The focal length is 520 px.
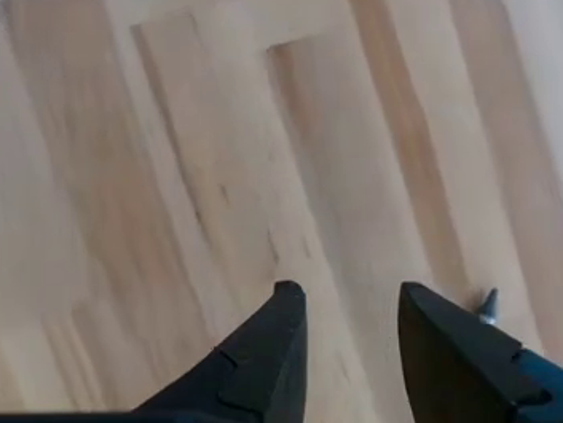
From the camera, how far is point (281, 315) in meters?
0.09

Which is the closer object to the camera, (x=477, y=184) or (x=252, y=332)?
(x=252, y=332)

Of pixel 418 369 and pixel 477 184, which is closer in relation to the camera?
pixel 418 369

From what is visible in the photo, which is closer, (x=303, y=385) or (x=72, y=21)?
(x=303, y=385)

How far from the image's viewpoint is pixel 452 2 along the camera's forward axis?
226 millimetres

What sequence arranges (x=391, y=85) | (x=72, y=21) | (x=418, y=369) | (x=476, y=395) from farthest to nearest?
(x=391, y=85)
(x=72, y=21)
(x=418, y=369)
(x=476, y=395)

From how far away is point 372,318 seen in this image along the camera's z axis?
0.23m

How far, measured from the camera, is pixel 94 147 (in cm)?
20.8

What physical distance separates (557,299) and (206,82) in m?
0.19

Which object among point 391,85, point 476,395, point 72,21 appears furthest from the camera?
point 391,85

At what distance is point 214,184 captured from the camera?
0.706 feet

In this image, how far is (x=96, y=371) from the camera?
213 mm

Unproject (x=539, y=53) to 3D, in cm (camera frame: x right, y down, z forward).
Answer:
(12.1, -7.4, 23.3)

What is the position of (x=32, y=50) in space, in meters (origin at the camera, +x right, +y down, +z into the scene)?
(-0.095, -0.061, 0.202)

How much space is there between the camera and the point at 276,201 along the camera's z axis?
8.65 inches

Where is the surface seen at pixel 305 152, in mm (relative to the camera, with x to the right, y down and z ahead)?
(10, -25, 220)

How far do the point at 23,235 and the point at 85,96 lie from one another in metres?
0.06

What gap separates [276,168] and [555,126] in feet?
0.44

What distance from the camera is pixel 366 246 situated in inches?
8.93

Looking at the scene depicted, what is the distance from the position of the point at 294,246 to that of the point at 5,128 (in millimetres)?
122

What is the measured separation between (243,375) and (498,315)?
8.13 inches

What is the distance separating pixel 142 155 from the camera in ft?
0.69

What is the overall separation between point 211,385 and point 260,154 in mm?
161
